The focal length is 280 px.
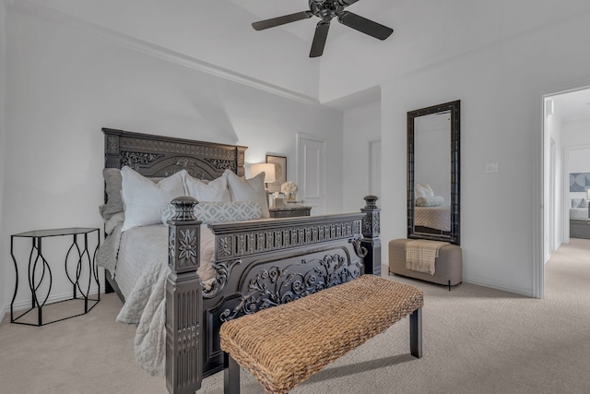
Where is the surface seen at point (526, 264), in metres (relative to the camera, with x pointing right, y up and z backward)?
(2.37, -0.69, -2.84)

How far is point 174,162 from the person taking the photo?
3254 millimetres

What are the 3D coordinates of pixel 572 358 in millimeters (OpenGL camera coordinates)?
(1726, -1002, -1728)

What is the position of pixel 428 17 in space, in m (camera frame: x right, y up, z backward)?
(1.66, 2.24, -3.47)

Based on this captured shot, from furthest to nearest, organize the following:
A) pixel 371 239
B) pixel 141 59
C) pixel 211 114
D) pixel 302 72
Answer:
pixel 302 72
pixel 211 114
pixel 141 59
pixel 371 239

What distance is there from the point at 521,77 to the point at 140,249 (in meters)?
3.82

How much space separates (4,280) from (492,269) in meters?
4.76

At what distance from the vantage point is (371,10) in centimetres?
380

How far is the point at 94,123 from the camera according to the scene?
282 cm

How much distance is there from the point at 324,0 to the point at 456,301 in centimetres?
294

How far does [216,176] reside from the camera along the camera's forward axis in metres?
3.59

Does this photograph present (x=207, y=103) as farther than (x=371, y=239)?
Yes

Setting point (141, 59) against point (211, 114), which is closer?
point (141, 59)

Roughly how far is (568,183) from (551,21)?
14.4 feet

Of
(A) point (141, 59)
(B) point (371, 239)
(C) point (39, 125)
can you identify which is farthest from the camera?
(A) point (141, 59)

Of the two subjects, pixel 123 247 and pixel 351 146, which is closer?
pixel 123 247

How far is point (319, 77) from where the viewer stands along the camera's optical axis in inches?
193

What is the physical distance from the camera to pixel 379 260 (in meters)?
2.14

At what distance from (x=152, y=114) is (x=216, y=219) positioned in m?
1.77

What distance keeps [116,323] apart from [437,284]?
3148mm

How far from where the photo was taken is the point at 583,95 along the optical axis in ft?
13.7

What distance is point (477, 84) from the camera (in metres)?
3.15

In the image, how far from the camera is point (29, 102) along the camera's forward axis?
2508 millimetres
